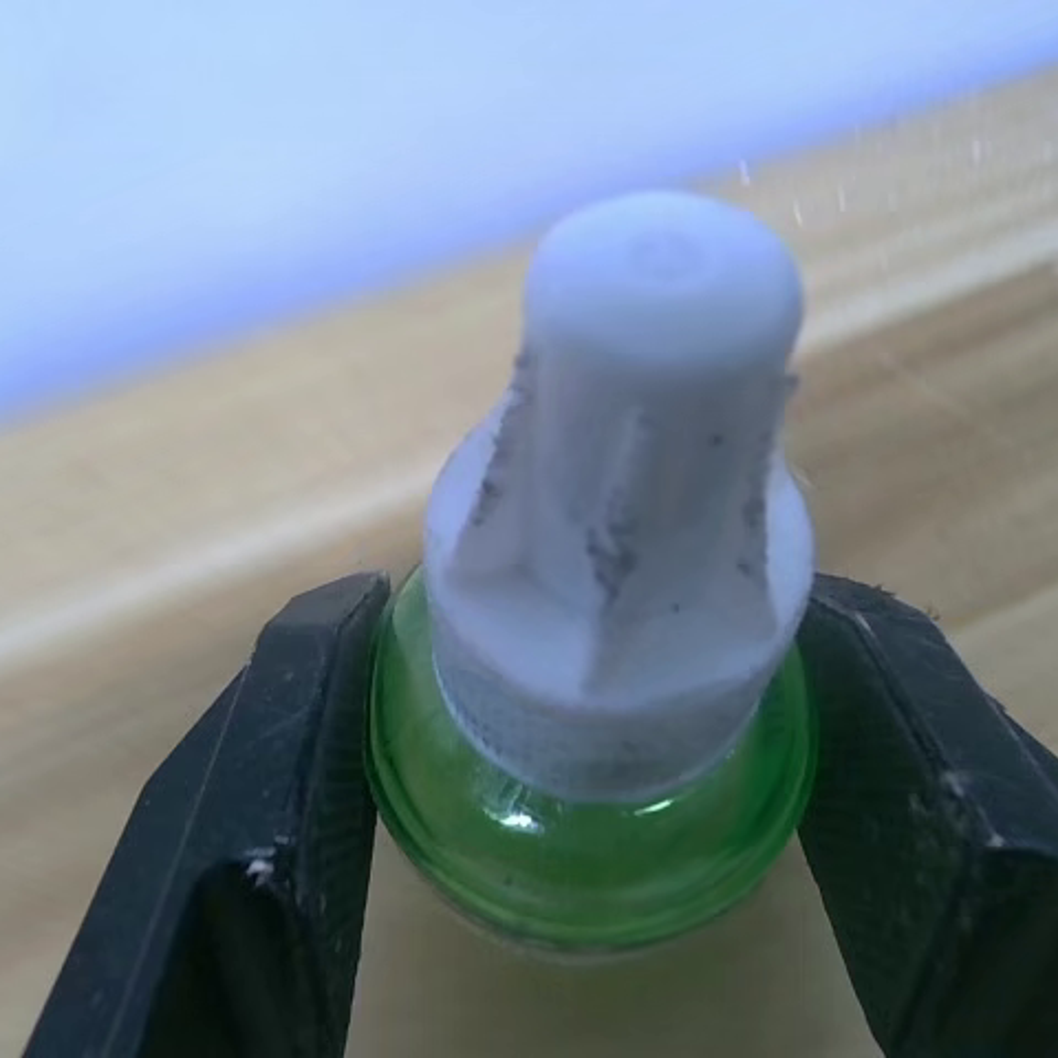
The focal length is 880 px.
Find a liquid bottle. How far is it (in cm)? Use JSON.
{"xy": [602, 730], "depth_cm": 5.9}
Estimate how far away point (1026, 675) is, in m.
0.125
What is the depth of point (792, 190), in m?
0.202
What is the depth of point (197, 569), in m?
0.148
